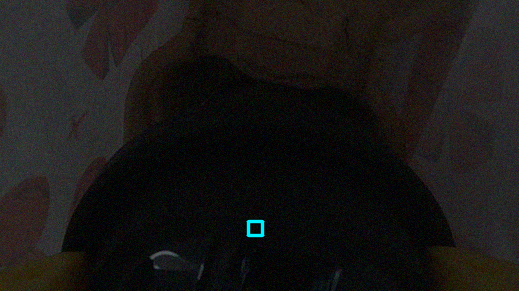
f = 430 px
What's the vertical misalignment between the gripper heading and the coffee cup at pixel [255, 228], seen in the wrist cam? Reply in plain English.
Jog 0.9 inches up.

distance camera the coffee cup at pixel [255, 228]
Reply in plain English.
2.8 inches, roughly.

